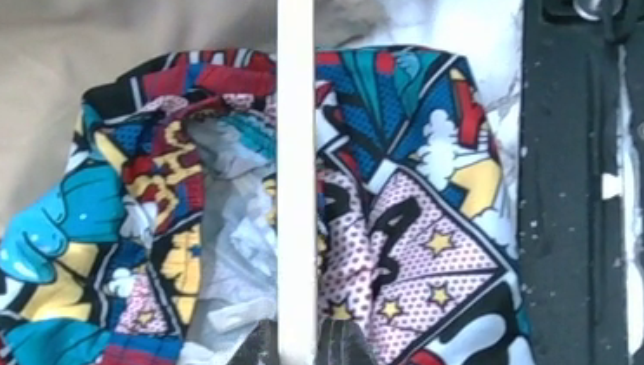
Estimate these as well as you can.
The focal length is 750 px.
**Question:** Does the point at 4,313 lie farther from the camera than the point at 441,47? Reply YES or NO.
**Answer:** NO

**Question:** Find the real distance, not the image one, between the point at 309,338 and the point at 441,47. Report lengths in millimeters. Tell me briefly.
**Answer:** Straight line: 398 mm.

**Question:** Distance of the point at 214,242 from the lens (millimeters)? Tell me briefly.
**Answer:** 438 mm.

